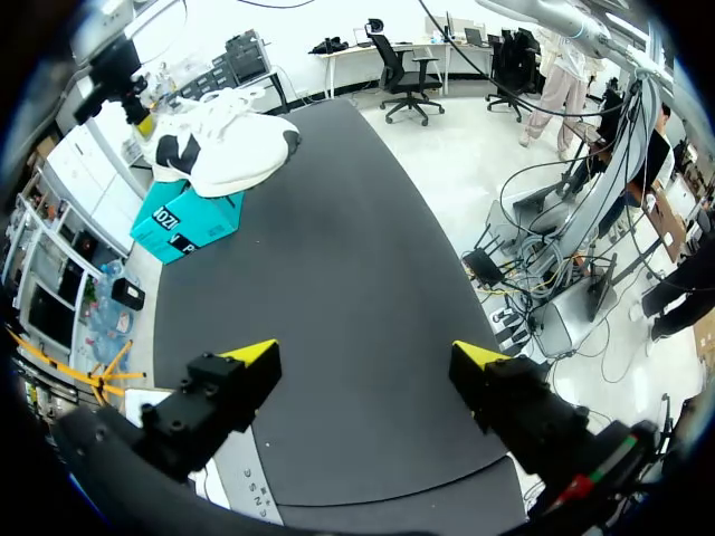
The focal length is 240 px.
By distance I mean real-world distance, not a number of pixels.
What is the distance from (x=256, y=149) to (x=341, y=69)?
3.284 m

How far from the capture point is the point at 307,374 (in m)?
0.321

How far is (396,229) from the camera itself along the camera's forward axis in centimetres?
42.5

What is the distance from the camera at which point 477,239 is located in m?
1.132

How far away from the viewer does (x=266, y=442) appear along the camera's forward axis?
0.877ft

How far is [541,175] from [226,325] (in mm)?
2203

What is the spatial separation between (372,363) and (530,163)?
2.128m

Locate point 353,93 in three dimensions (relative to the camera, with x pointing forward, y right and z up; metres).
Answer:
(2.660, -0.112, 2.362)

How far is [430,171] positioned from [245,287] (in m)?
1.551

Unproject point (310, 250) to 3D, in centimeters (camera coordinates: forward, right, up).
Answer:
(43.1, -9.6, 2.3)

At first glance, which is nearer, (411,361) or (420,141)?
(411,361)

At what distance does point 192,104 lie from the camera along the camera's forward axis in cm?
19.2

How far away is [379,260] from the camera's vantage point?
15.69 inches

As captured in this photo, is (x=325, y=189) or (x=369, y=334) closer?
(x=369, y=334)

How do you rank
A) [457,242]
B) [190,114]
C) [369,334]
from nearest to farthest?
[190,114] → [369,334] → [457,242]

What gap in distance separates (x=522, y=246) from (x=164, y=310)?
1329 millimetres

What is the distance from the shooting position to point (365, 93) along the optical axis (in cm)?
259.5

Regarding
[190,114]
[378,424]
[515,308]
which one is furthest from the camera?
[515,308]

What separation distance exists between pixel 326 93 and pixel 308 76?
383 mm

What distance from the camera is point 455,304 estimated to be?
13.37 inches

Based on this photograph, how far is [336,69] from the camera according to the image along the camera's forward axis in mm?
2346

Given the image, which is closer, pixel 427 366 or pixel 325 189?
pixel 427 366

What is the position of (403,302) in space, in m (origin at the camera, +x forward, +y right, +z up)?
(0.356, 0.065, -0.060)
